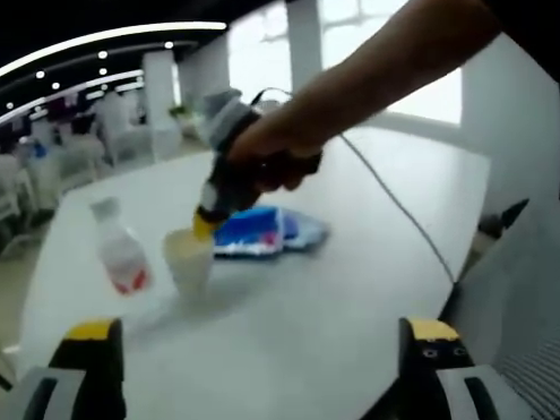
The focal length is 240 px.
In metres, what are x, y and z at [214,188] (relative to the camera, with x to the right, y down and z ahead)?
(-0.073, -0.024, 0.262)

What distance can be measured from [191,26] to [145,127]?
283.3cm

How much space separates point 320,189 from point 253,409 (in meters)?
0.574

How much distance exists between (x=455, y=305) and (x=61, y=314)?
0.620 meters

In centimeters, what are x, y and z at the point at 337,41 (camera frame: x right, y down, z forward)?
(76.8, -210.1, 241.1)

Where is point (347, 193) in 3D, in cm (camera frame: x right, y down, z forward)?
(18.9, -4.8, 65.2)

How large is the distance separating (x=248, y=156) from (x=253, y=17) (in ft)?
14.743

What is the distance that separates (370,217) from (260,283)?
1.004ft

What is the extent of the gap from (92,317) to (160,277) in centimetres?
13.6

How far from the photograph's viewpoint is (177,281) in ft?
0.960

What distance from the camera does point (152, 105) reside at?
15.066 feet

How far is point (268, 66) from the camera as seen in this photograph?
137.70 inches

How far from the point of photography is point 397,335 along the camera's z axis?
0.246 metres

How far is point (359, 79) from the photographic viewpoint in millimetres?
183

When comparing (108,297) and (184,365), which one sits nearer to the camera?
(184,365)

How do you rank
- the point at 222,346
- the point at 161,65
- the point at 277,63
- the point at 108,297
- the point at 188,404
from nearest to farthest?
the point at 188,404 → the point at 222,346 → the point at 108,297 → the point at 277,63 → the point at 161,65

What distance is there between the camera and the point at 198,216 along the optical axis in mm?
292

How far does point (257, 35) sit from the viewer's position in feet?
11.074

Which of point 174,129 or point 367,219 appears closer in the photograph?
point 367,219

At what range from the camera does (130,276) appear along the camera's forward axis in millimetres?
224

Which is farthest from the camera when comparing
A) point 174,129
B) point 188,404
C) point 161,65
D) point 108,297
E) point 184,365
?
point 161,65

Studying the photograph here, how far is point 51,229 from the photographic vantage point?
479 millimetres

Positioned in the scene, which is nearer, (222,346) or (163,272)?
(222,346)
